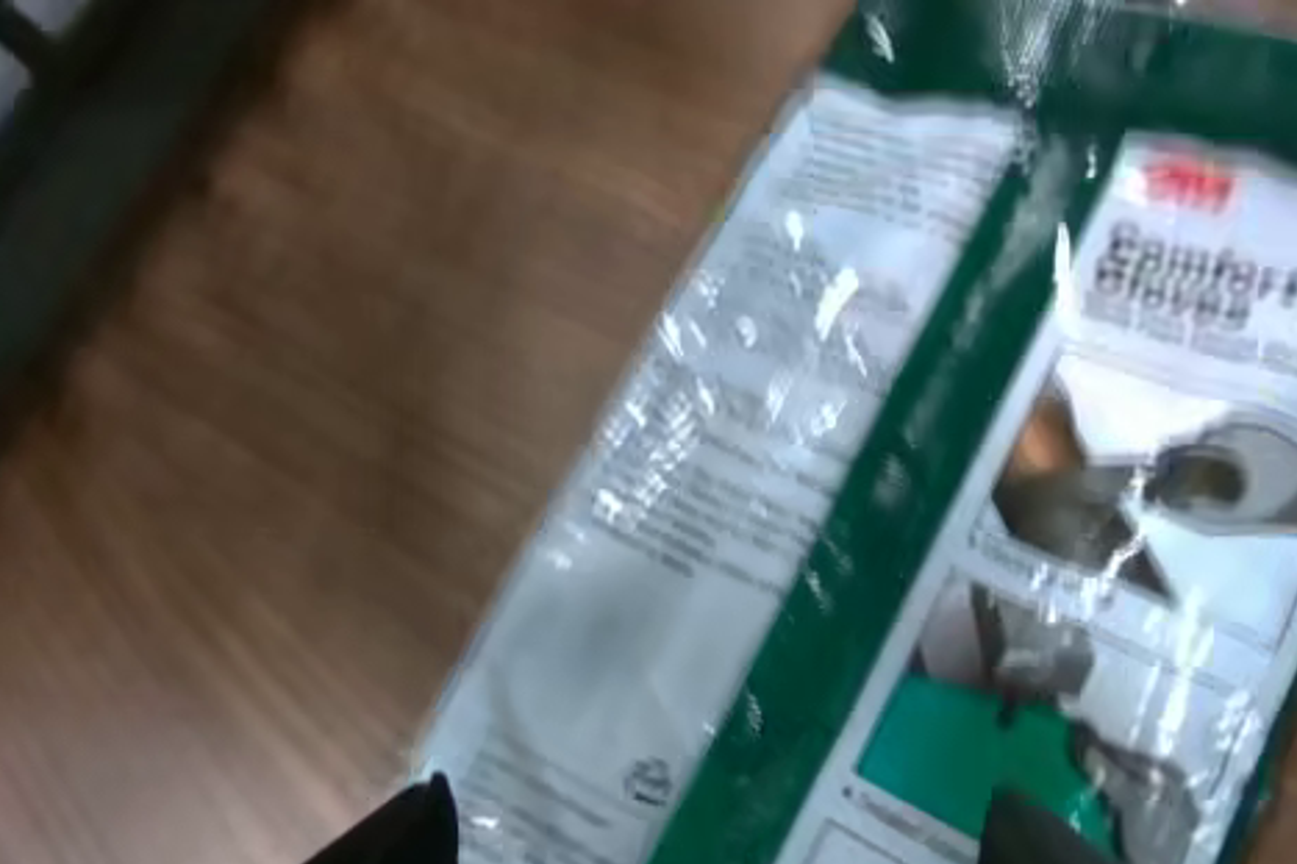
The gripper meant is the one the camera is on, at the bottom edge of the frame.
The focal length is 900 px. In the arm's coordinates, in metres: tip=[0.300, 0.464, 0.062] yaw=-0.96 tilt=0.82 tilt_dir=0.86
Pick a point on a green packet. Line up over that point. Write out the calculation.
Green packet: at (942, 559)
Going straight down, the gripper lands at: (807, 831)
Error right in the picture ≈ 0.025 m
Error up in the picture ≈ 0.045 m
Picture right, in the arm's axes = (cos(yaw), sin(yaw)) = (cos(-0.96), sin(-0.96)) = (0.574, -0.819)
Picture up, in the arm's axes = (-sin(yaw), cos(yaw)) = (0.819, 0.574)
Move = error right · picture right + error up · picture up = 0.025 · (0.574, -0.819) + 0.045 · (0.819, 0.574) = (0.051, 0.005) m
Goal = tip + move = (0.300, 0.464) + (0.051, 0.005) = (0.351, 0.469) m
Length of the move = √(0.051² + 0.005²) = 0.051 m
Already lined up (within 0.02 m)? 0.051 ≥ 0.02, so no
